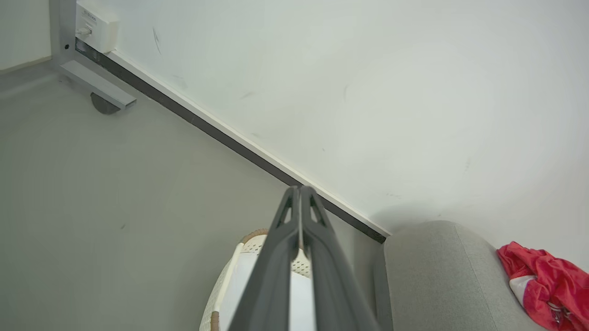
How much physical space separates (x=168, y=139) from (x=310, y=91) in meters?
0.418

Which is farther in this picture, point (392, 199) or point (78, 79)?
point (392, 199)

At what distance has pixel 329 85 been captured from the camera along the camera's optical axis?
575 mm

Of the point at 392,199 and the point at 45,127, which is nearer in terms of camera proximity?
the point at 45,127

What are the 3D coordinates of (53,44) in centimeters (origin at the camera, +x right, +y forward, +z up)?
(-52.2, 44.6, 28.1)

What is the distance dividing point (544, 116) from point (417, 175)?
1.083 feet

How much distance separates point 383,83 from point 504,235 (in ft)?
2.456

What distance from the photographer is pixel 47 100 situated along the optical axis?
488 mm

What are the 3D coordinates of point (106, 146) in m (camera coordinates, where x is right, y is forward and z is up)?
(-0.446, 0.512, 0.066)

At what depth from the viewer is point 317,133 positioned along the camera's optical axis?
0.668 m

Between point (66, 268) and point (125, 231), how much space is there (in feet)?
0.340

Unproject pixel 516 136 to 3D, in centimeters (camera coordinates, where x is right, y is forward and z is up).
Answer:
(58.3, 57.1, 10.2)

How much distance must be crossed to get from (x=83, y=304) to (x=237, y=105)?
1.792 ft

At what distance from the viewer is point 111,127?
0.545 metres

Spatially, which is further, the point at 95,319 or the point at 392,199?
the point at 392,199

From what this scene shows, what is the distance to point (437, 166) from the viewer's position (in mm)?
667

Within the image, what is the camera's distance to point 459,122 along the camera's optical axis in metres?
0.576

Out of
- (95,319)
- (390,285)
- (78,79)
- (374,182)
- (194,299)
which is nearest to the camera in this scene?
(95,319)

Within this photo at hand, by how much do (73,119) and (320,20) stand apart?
61.3 centimetres

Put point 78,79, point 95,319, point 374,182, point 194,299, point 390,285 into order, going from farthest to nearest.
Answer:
point 374,182, point 390,285, point 78,79, point 194,299, point 95,319

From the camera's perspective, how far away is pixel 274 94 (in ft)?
2.009

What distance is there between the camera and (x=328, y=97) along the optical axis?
1.952 feet

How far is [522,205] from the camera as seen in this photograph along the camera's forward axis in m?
0.699
